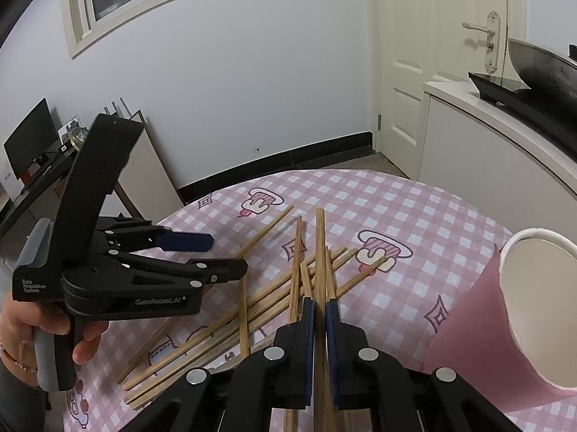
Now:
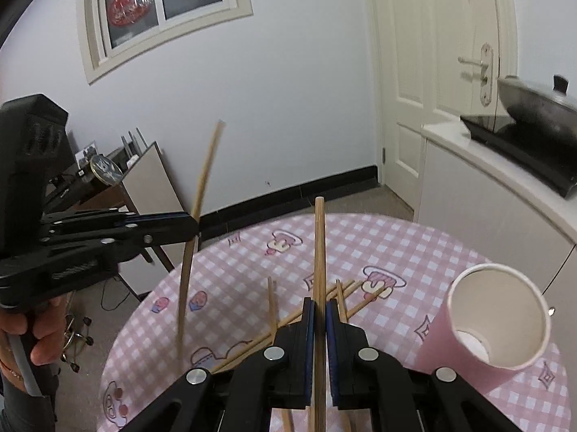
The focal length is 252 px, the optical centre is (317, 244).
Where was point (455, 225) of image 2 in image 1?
[461, 191]
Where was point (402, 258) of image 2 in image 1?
[406, 222]
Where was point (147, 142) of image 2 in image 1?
[131, 111]
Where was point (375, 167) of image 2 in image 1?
[369, 134]
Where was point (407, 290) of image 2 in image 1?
[413, 261]
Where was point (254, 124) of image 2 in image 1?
[242, 89]
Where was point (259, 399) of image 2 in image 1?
on the gripper
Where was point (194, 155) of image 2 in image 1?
[180, 123]
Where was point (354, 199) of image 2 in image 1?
[347, 166]
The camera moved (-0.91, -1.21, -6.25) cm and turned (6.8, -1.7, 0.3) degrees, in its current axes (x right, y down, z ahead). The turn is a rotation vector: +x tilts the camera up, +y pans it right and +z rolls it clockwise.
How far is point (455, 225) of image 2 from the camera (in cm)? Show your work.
Same point in image 1: (461, 191)
Lens distortion: too large to triangulate
Depth ≈ 47.3 cm
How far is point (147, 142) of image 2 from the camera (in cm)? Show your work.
Same point in image 1: (131, 111)
Lens distortion: too large to triangulate
Depth ≈ 112.8 cm
